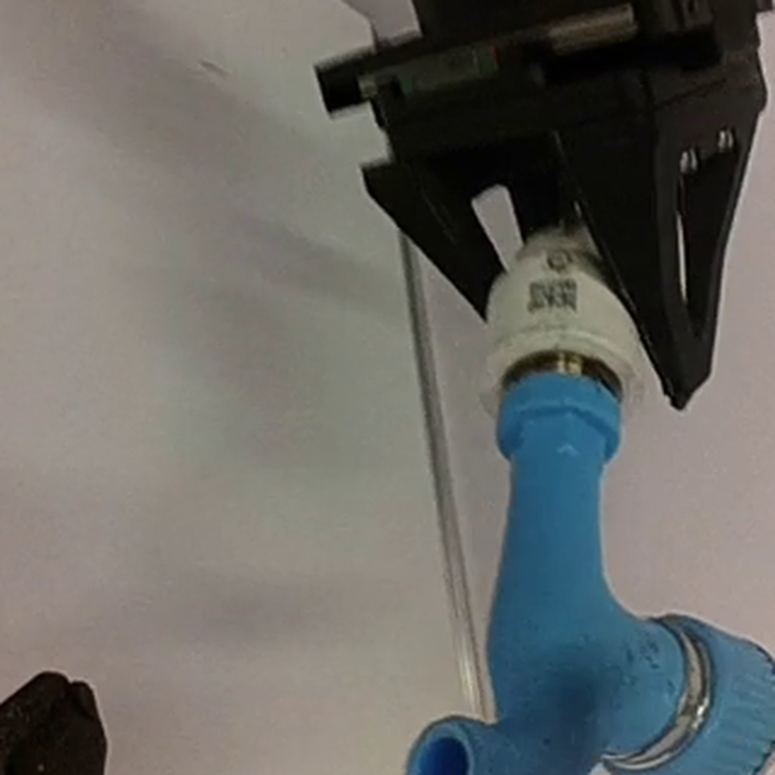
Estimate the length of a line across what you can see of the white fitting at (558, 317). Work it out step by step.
Real span ≈ 3.2 cm
Endpoints: (486, 319), (629, 316)
Span in the image = √((629 − 486)² + (319 − 316)²) = 143 px
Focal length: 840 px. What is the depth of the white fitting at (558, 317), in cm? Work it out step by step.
Distance from the camera = focal length × real span / span in the image = 840 × 3.2 / 143 = 18.8 cm
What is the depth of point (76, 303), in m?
0.36
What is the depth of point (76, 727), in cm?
8.8
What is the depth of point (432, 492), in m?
0.56
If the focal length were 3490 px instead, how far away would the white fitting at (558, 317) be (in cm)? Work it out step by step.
Distance from the camera = focal length × real span / span in the image = 3490 × 3.2 / 143 = 78.1 cm
